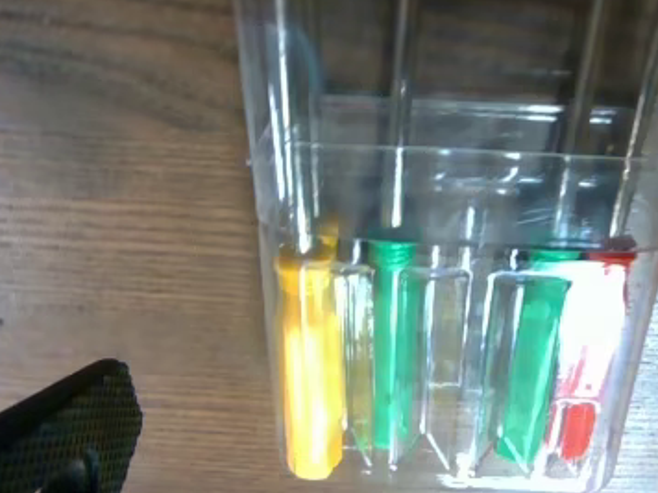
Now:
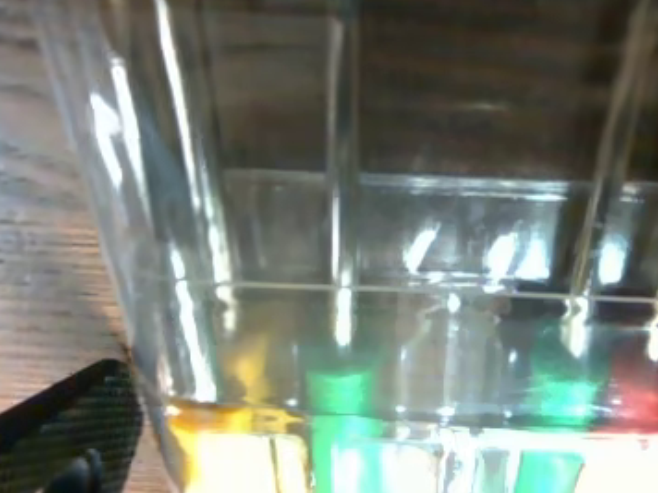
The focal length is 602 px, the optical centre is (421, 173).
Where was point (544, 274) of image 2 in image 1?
[541, 177]
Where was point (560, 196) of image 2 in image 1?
[548, 117]
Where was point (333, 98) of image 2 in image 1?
[396, 45]
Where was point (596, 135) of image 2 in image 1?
[576, 74]
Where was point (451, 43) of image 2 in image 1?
[479, 7]
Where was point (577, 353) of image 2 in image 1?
[565, 236]
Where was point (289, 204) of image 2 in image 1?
[360, 123]
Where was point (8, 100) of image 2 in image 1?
[166, 46]
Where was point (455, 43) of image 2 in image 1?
[481, 7]
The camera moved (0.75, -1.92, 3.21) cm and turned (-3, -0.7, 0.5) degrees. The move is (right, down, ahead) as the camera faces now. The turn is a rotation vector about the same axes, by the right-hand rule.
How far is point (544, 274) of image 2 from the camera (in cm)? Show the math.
In image 1: (541, 177)
Lens distortion: small
With the camera's turn undone = (541, 177) rotated by (3, 0.7, -0.5) degrees = (549, 144)
Parallax in y = 144 - 274 = -130 px
Pixels from centre = 144 - 173 = -29 px
Depth = (focal length * move down - pixels from centre * move ahead) / parallax = (602 * (-1.92) - (-29) * 3.21) / (-130) = (-1155.84 - (-93.09)) / (-130) = -1062.75 / (-130) = 8.2 cm
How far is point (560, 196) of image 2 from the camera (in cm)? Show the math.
In image 1: (548, 117)
Lens distortion: small
With the camera's turn undone = (548, 117) rotated by (3, 0.7, -0.5) degrees = (556, 84)
Parallax in y = 84 - 196 = -112 px
Pixels from centre = 84 - 173 = -89 px
Depth = (focal length * move down - pixels from centre * move ahead) / parallax = (602 * (-1.92) - (-89) * 3.21) / (-112) = (-1155.84 - (-285.69)) / (-112) = -870.15 / (-112) = 7.8 cm
